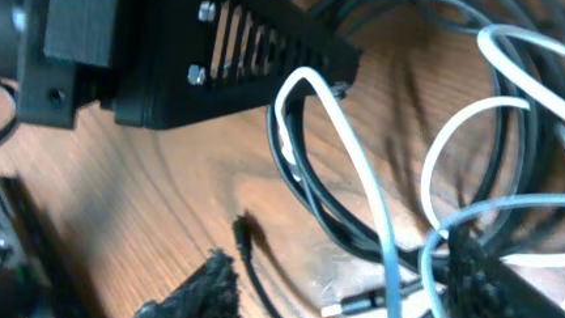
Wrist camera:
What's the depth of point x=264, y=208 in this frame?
0.256 meters
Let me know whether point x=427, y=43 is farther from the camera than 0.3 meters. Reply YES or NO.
NO
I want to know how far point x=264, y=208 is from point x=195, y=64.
0.131 meters
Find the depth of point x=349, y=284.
0.208 meters
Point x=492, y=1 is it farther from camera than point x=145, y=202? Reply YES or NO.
NO
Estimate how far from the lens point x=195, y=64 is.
0.140 meters
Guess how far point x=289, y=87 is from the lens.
0.157 meters
